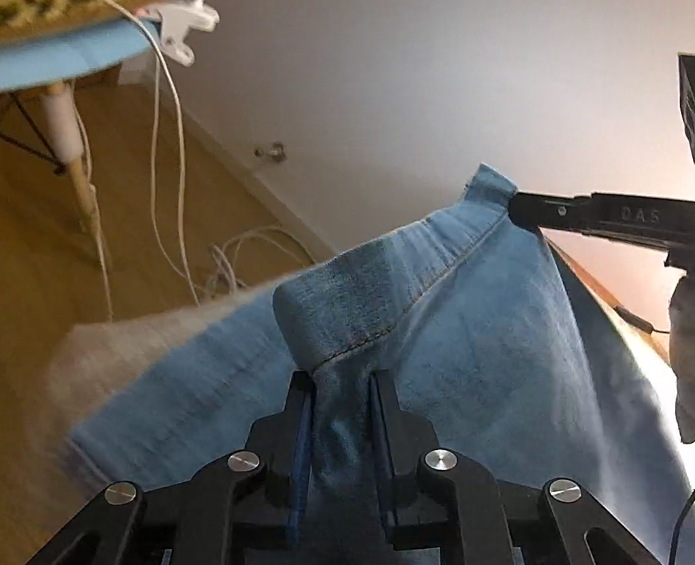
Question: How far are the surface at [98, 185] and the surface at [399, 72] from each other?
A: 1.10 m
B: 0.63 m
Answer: B

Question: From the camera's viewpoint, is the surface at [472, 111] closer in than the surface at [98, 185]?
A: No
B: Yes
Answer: B

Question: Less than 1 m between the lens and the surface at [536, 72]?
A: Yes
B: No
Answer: A

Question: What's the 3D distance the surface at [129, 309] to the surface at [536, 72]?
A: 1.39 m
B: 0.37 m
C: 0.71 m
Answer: C

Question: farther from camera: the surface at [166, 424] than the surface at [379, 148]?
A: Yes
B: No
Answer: B

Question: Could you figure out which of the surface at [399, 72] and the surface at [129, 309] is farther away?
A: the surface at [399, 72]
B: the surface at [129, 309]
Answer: A

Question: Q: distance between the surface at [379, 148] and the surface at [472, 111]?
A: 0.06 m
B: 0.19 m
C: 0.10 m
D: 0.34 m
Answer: B

